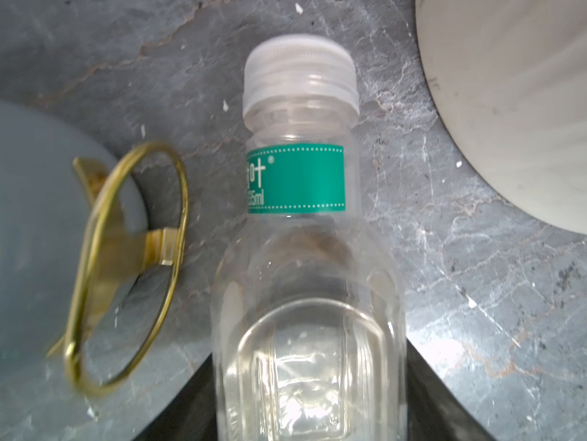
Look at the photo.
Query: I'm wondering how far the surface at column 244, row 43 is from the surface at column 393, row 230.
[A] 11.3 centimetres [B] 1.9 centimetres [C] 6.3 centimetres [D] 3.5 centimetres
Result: A
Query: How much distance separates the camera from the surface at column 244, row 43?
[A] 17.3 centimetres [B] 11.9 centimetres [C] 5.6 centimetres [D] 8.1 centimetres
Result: B
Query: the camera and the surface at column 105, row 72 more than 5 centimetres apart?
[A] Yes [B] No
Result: A
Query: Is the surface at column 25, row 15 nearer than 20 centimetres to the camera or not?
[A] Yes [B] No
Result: A
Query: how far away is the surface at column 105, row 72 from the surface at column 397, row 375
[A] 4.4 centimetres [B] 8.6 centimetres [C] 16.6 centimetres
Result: C
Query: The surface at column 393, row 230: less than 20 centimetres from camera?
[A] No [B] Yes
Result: B
